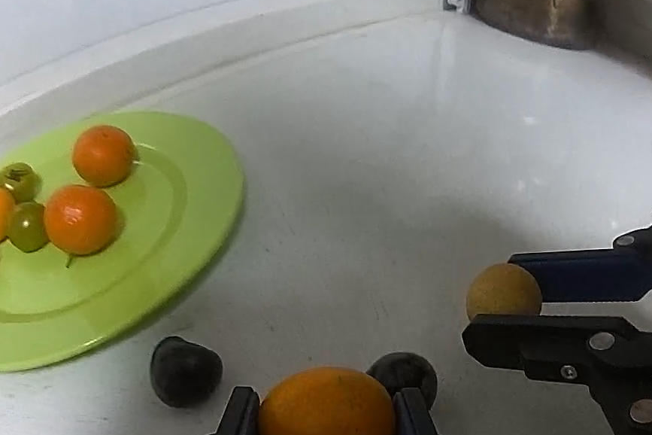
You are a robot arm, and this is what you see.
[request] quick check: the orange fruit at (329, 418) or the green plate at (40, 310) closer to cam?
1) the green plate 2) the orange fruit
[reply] 2
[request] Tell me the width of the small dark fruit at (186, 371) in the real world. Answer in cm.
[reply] 2.7 cm
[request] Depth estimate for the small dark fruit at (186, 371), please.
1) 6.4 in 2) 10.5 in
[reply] 1
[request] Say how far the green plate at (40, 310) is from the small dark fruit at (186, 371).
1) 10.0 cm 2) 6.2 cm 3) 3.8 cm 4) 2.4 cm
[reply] 1
